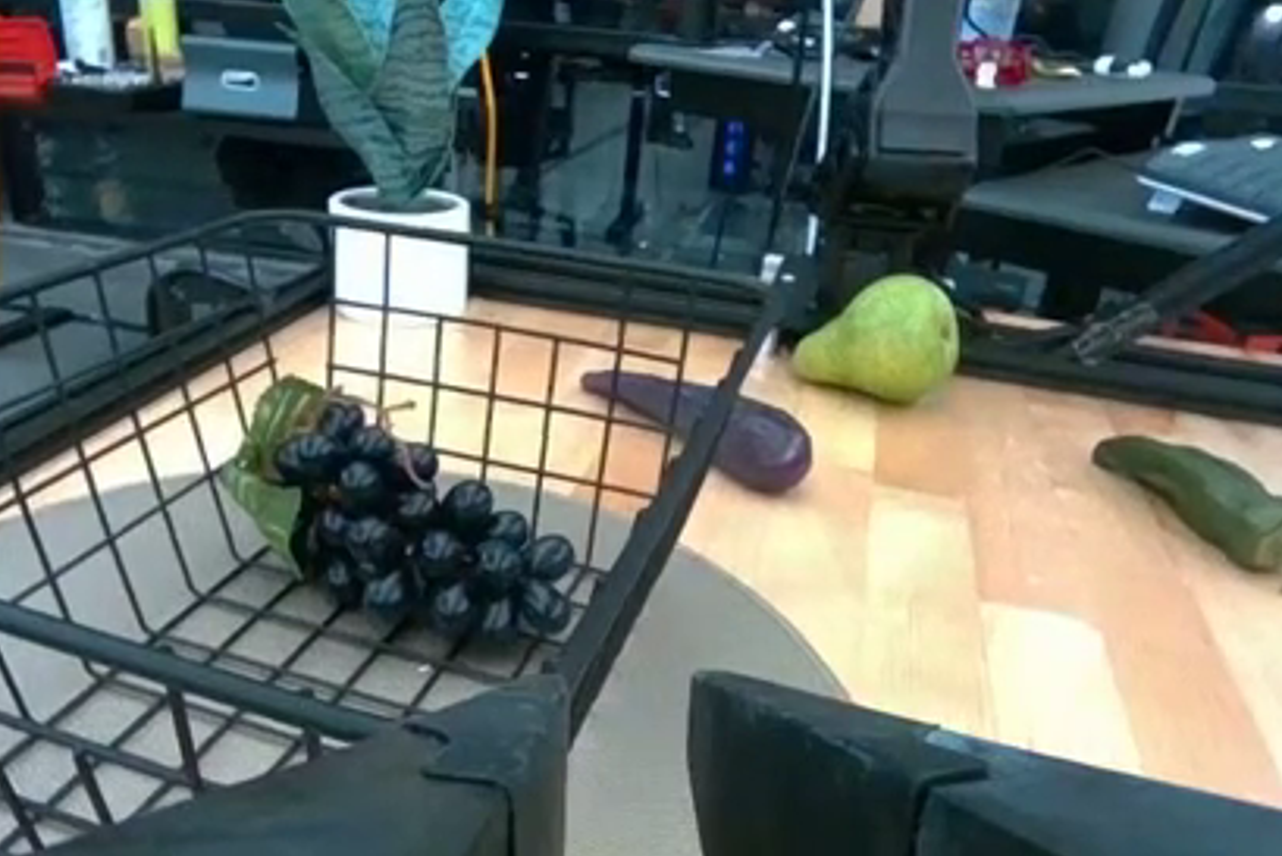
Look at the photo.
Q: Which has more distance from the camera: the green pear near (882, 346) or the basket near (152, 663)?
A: The green pear.
